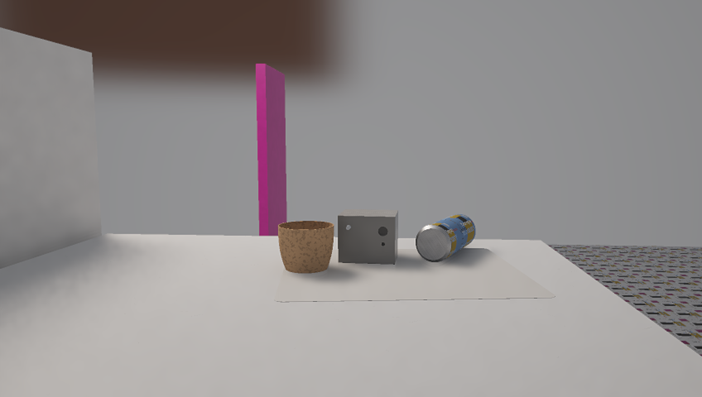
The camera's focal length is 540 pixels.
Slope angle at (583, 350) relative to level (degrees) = 0
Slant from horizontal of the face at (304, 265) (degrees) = 73
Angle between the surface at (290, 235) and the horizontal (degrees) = 89
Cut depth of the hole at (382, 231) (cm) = 1
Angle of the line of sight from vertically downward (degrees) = 84
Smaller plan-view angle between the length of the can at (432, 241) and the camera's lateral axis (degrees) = 62
